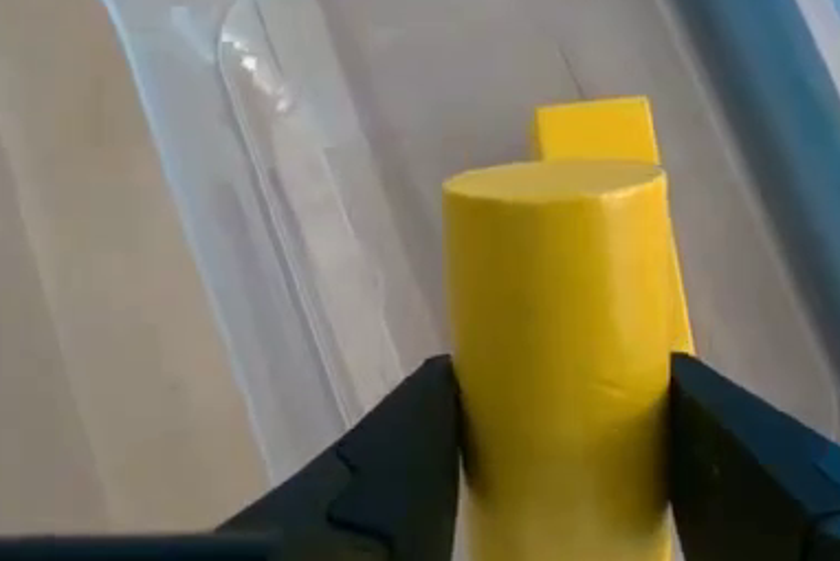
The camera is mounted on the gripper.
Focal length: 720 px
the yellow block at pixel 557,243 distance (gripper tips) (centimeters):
3.4
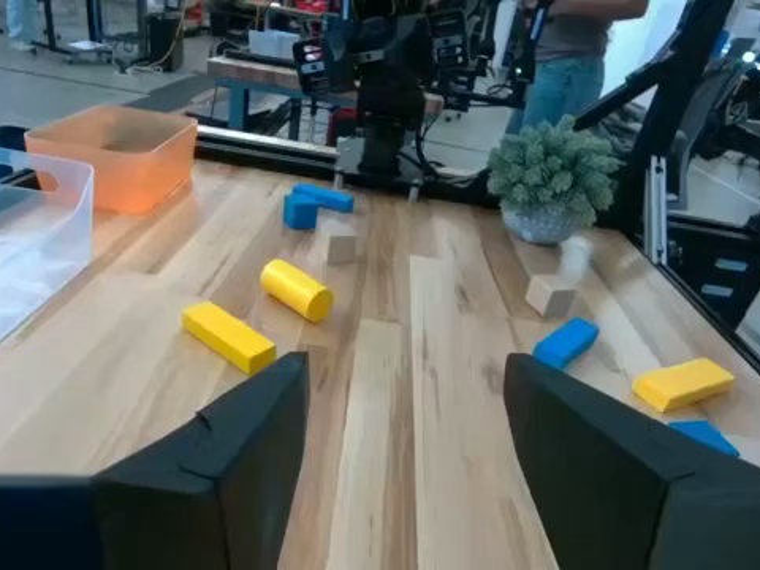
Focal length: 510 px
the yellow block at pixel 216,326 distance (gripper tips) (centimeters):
28.3
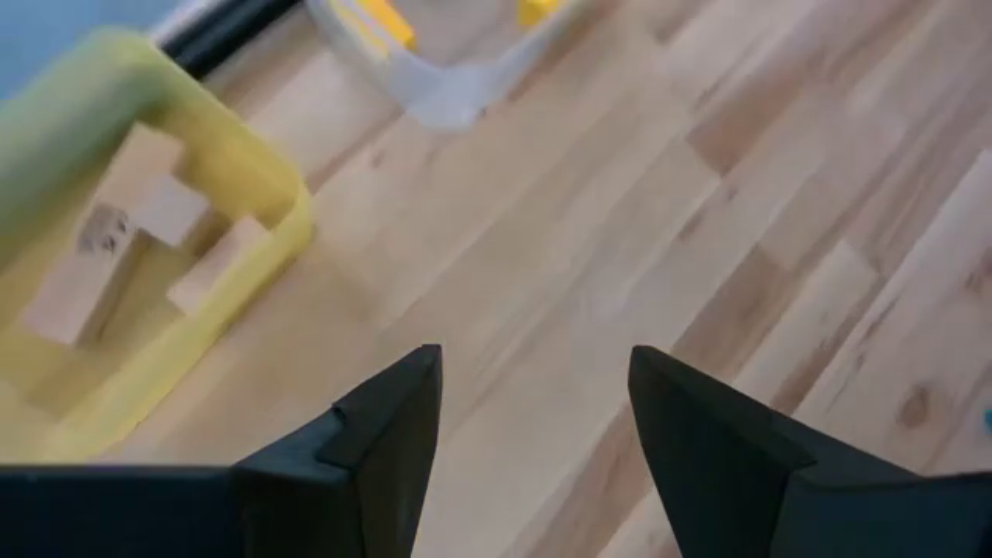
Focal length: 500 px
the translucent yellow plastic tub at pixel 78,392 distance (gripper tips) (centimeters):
28.1
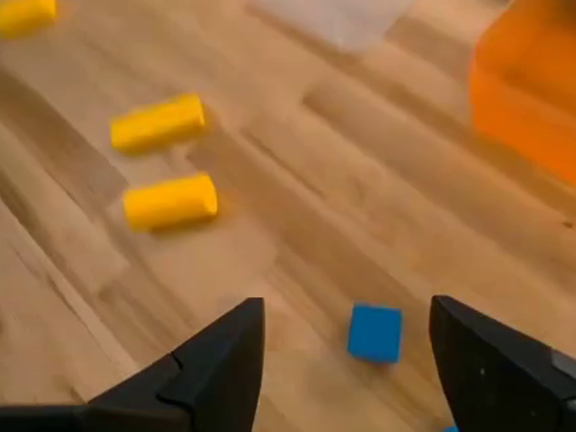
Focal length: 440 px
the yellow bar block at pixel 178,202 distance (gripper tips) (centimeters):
23.5
